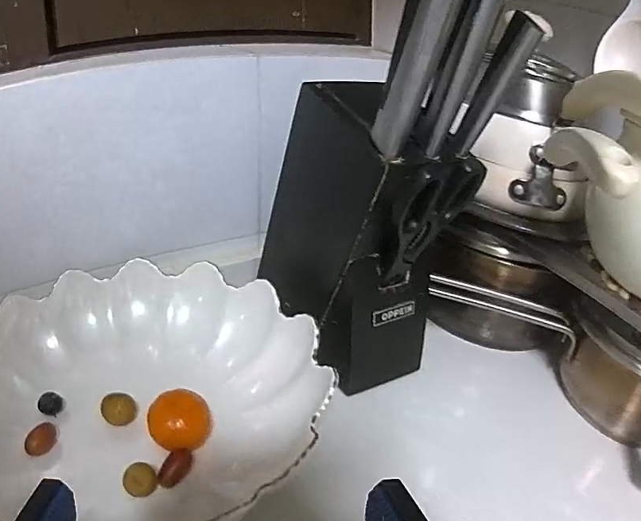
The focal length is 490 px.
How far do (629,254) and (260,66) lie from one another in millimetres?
347

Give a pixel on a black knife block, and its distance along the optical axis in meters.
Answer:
(339, 247), 0.351 meters

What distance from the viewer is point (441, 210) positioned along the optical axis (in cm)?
32.2

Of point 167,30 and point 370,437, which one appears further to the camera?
point 167,30

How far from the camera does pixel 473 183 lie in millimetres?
319

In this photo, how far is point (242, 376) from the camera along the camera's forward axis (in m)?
0.376

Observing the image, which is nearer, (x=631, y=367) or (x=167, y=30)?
(x=631, y=367)

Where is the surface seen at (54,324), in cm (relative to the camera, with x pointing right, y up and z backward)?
(-22.5, -4.9, -37.1)

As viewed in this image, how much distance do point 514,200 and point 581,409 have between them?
0.195 m

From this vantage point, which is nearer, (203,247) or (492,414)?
(492,414)

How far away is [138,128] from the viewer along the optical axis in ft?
1.295

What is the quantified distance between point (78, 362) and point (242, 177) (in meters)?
0.233

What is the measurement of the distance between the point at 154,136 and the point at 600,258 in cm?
38.6

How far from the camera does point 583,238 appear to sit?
1.308ft

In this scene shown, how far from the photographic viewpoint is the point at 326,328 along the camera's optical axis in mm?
389

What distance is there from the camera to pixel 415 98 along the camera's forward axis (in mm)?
266

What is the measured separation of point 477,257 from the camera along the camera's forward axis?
1.425ft

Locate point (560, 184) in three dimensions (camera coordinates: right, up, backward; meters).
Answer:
(0.218, 0.076, -0.405)
